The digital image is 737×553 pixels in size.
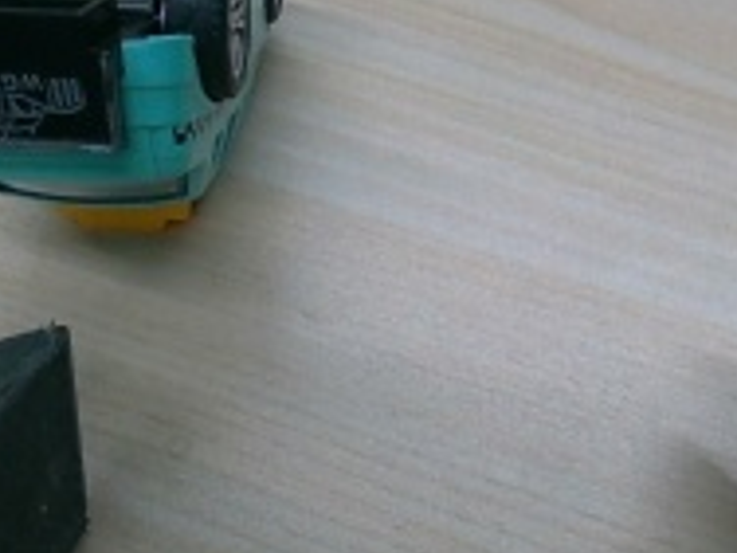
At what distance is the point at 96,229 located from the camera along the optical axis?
0.122m

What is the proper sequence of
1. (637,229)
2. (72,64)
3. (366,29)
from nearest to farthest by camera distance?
(72,64), (637,229), (366,29)

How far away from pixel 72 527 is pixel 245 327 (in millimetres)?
35

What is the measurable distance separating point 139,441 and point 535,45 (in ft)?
0.294

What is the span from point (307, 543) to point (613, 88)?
8.6cm

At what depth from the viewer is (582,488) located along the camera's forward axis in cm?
10.3

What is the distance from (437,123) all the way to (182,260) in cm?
4.5

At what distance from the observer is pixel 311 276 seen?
0.118 m

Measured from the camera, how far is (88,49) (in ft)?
0.266

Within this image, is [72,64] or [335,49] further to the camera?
[335,49]

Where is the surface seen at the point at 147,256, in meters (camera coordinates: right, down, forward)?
(-0.031, -0.003, 0.120)

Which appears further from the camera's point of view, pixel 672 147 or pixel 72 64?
pixel 672 147

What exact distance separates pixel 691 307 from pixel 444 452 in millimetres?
40

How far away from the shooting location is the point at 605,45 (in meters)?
0.143

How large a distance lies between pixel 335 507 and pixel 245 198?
0.158ft

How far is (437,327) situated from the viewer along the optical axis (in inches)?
4.51

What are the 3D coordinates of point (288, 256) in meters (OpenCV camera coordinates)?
(-0.011, -0.003, 0.120)

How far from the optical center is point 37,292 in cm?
11.6

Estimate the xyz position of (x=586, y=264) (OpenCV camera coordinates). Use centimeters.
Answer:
(3.0, -0.2, 12.0)

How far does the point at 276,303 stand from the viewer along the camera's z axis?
116mm

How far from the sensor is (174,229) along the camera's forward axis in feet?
0.401

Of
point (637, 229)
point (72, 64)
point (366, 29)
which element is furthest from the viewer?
point (366, 29)
